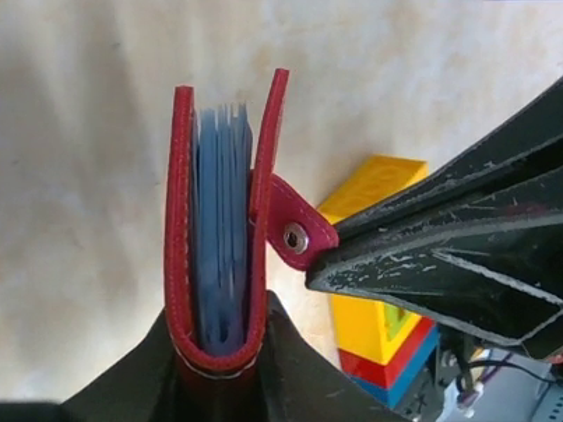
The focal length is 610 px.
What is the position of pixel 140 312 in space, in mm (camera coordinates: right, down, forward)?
(-54, 39, 226)

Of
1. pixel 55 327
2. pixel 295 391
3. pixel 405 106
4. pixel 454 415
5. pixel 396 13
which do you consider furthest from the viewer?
pixel 405 106

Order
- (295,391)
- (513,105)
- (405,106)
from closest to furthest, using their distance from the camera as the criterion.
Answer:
(295,391) → (405,106) → (513,105)

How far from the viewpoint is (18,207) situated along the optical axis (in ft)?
0.58

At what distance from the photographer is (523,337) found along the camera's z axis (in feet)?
0.66

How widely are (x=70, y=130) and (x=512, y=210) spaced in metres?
0.13

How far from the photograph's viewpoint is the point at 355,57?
314 mm

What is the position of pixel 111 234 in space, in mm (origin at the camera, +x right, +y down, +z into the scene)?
(-60, 8, 208)

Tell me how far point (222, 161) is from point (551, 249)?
121mm

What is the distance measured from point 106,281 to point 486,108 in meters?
0.36

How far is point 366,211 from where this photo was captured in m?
0.18

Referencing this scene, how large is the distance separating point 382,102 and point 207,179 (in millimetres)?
248

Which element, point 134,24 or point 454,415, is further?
point 134,24

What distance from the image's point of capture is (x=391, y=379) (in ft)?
1.17

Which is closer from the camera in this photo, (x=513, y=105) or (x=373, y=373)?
(x=373, y=373)

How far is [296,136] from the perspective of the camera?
28.6 cm

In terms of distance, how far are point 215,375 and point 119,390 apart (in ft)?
0.05

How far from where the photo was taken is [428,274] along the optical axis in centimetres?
18.8

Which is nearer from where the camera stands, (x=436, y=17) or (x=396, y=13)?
(x=396, y=13)

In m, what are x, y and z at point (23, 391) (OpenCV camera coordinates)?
(-0.085, 0.060, 0.190)

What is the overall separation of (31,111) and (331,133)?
6.63 inches

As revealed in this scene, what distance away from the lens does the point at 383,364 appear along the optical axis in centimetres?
34.3

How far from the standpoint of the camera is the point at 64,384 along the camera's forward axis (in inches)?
8.00
